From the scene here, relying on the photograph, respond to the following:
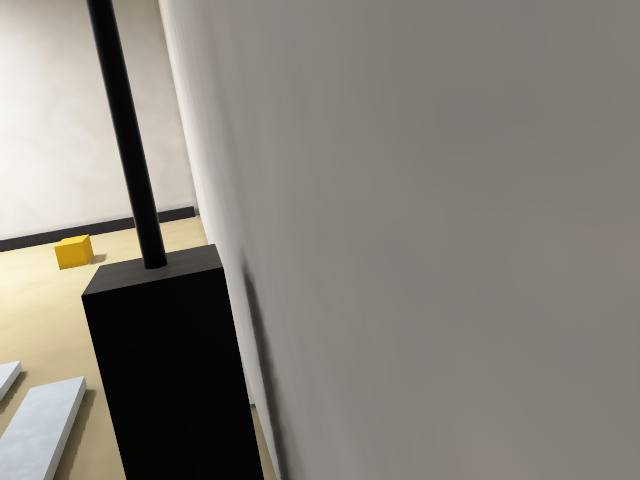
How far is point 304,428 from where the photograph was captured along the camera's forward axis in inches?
24.47

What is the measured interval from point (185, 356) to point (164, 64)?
17.619 feet

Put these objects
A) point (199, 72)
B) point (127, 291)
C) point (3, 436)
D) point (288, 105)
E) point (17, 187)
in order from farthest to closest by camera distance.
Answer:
point (17, 187) > point (3, 436) > point (199, 72) > point (127, 291) > point (288, 105)

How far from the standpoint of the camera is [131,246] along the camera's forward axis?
4836 millimetres

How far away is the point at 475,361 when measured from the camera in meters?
0.169

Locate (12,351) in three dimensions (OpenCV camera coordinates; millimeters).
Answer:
(-1380, 500, 2596)

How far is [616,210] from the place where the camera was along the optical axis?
3.98 inches

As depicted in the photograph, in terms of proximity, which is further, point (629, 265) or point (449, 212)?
point (449, 212)

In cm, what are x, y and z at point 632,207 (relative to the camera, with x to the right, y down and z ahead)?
(5.2, -0.5, 9.7)

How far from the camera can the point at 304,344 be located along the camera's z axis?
50.0 cm

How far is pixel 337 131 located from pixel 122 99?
76.8cm

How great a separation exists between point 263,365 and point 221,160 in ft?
1.279

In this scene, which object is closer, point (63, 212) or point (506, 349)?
point (506, 349)

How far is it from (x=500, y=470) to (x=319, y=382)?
302 millimetres

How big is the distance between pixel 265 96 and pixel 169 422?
68.2 cm

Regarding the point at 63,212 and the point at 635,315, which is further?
the point at 63,212

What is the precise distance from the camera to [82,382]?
2.004 metres

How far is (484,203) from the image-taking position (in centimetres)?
14.6

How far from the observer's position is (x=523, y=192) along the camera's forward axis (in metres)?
0.128

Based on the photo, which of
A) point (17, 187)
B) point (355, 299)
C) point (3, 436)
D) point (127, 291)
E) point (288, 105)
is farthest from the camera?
point (17, 187)

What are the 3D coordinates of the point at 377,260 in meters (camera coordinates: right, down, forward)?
(0.024, 0.009, 0.244)

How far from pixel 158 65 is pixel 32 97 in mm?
1224

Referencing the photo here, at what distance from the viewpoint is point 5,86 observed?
17.945ft
